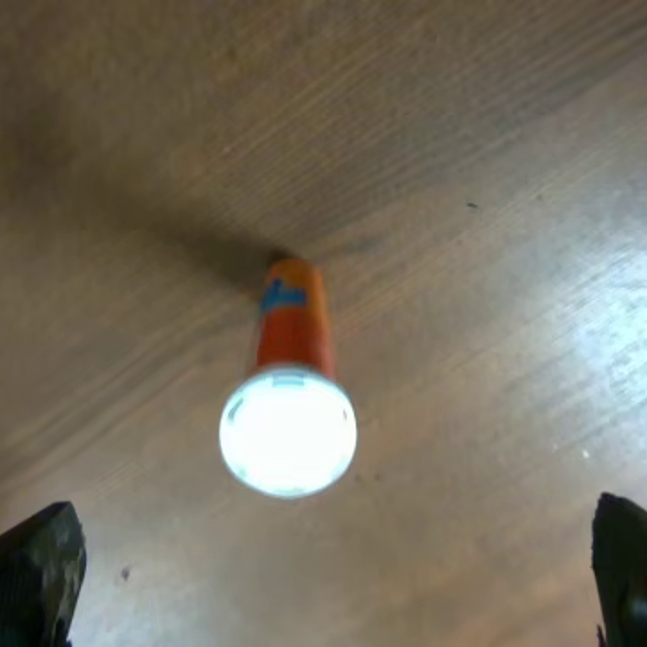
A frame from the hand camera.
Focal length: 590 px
Query: how wide is the white cap seen at (288, 432), more than 60 mm? Return JSON.
Result: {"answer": false}
